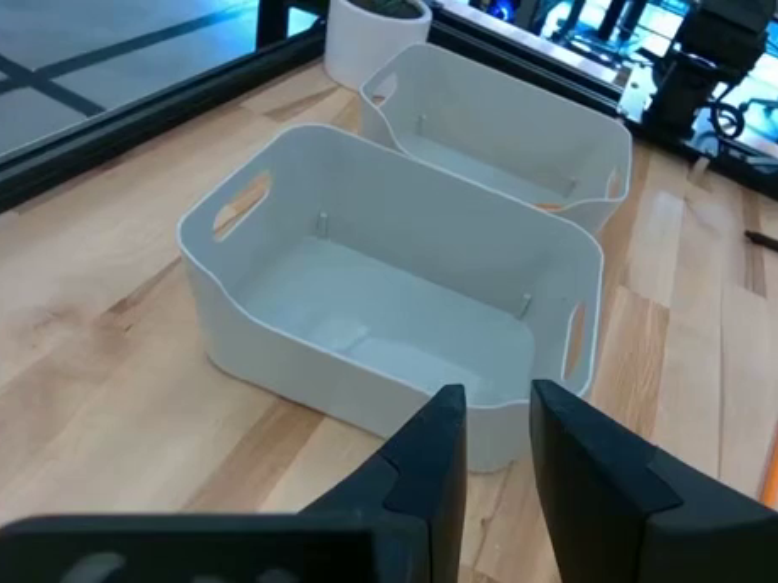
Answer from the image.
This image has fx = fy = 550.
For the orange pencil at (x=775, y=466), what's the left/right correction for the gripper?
right 19.8 centimeters
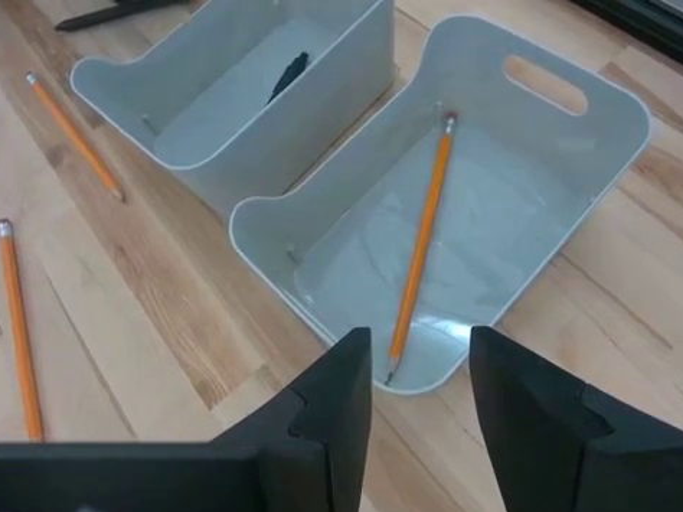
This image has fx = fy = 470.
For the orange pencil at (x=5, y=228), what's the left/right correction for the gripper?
left 29.5 centimeters
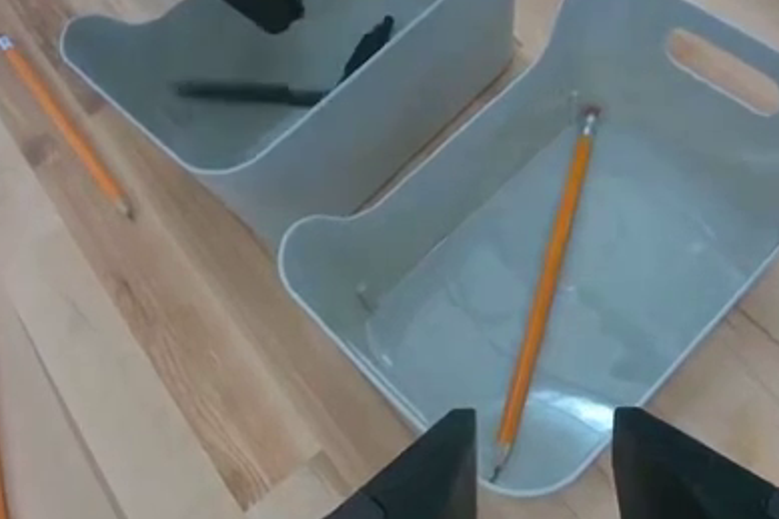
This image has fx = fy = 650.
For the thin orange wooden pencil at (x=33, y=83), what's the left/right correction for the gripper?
left 29.0 centimeters
